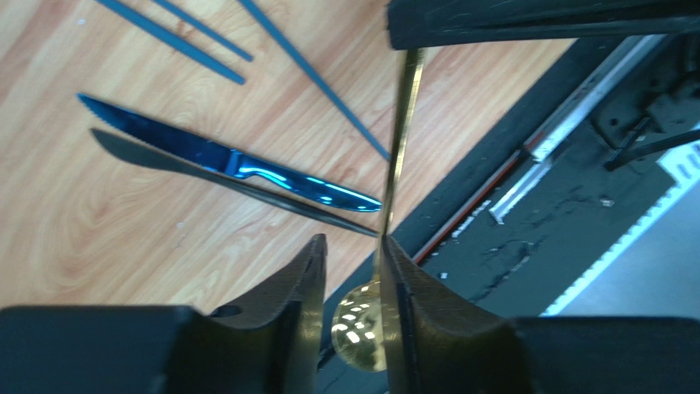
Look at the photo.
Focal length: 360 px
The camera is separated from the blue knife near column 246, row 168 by 10.0 in.
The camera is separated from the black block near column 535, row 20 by 3.5 in.
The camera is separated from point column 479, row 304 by 12.0 in.
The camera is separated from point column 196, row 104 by 9.6 in.
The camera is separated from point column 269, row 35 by 9.3 in.
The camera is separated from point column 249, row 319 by 2.6 in.
